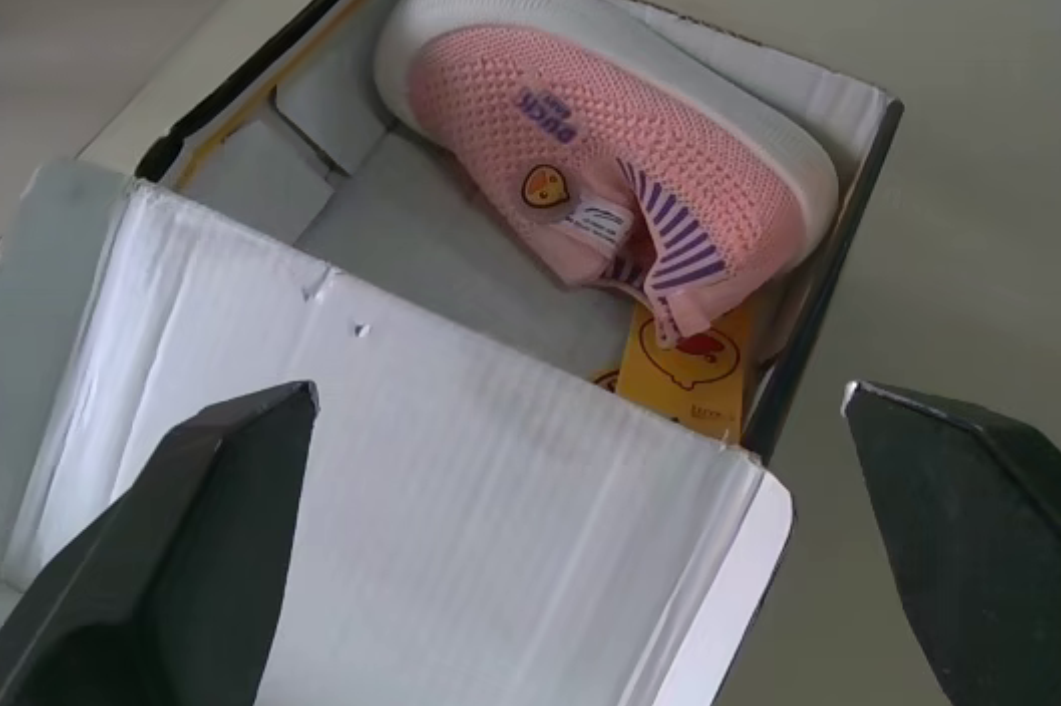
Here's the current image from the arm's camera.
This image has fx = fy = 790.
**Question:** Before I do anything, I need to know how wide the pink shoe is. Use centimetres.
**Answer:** Approximately 7.5 cm

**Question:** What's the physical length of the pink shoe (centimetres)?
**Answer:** Approximately 15.0 cm

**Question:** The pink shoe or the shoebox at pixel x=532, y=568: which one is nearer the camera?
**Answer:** The shoebox

